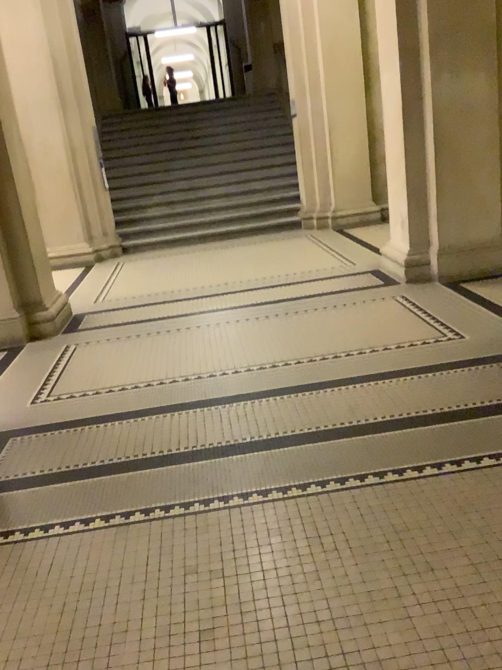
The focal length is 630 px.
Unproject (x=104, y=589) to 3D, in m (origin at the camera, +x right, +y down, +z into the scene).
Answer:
(-0.49, 0.85, 2.14)

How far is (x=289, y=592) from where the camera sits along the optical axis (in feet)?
6.64

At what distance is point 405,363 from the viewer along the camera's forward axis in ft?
12.2

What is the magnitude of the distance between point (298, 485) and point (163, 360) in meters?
1.92

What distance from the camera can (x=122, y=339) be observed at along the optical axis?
4892 mm

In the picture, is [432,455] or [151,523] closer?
[151,523]

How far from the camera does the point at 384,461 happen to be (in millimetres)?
2702

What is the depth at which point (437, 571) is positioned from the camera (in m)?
2.04

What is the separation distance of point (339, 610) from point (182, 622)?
48 centimetres

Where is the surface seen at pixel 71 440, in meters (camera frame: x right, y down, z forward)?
(-0.93, 0.55, 3.29)

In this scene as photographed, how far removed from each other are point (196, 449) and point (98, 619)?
111cm

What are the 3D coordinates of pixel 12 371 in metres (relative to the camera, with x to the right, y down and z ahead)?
(-1.67, 0.26, 4.40)

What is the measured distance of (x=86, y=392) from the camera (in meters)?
3.89

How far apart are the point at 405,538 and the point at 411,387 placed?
4.22ft

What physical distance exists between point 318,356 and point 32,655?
2.53 metres

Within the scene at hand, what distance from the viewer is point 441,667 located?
1.67m

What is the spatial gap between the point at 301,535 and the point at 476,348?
2.05 metres

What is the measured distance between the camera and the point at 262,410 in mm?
3347

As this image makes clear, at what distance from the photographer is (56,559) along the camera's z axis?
2.32m
